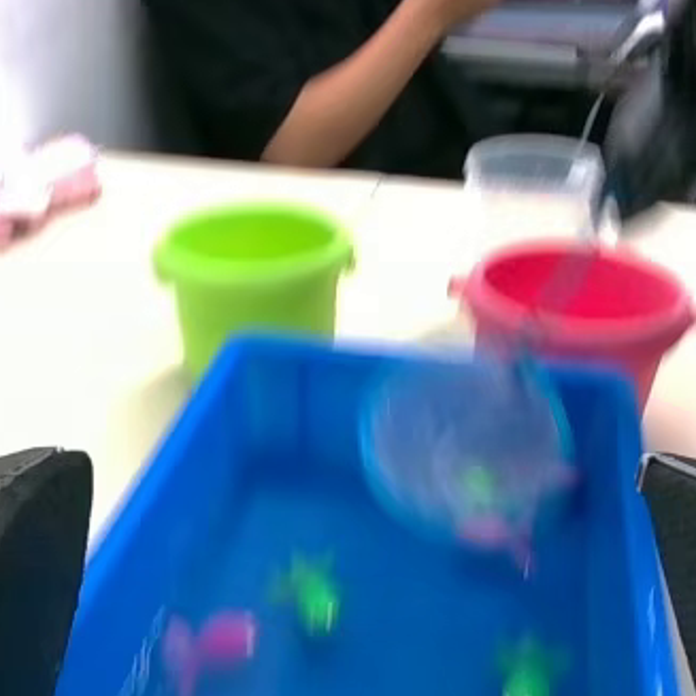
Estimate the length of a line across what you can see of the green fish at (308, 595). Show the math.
Actual size ≈ 2.7 cm
Edge pixels: (275, 595), (339, 595)
Apparent size = 339 − 275 = 64 px
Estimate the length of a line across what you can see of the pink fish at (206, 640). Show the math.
Actual size ≈ 4.0 cm
Edge pixels: (166, 672), (246, 611)
Apparent size = √((246 − 166)² + (672 − 611)²) = 101 px
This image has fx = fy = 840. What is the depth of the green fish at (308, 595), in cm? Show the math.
Distance = focal length × actual size / apparent size = 840 × 2.7 / 64 = 35.4 cm
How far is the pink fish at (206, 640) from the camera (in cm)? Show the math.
Distance = focal length × actual size / apparent size = 840 × 4.0 / 101 = 33.3 cm
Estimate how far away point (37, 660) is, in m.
0.080
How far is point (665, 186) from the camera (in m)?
0.337
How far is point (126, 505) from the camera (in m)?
0.301
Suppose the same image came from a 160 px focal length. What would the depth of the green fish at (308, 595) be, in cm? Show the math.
Distance = focal length × actual size / apparent size = 160 × 2.7 / 64 = 6.8 cm
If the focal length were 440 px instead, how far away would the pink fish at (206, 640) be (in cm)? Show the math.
Distance = focal length × actual size / apparent size = 440 × 4.0 / 101 = 17.4 cm
